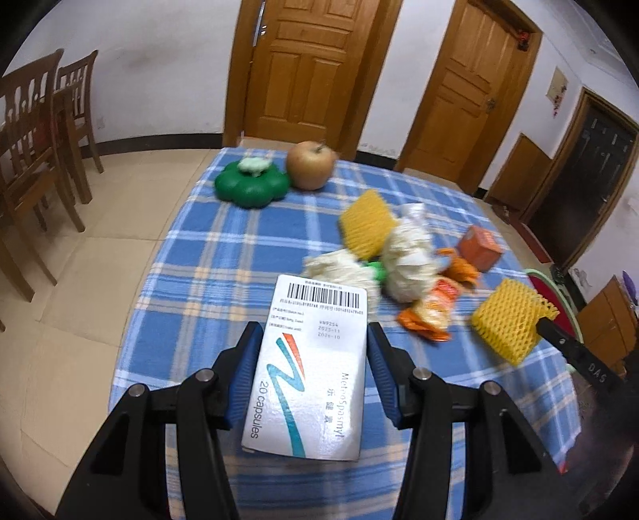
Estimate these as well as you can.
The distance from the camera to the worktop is 220 millimeters.
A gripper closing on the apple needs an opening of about 63 millimeters.
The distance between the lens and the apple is 293 millimeters.
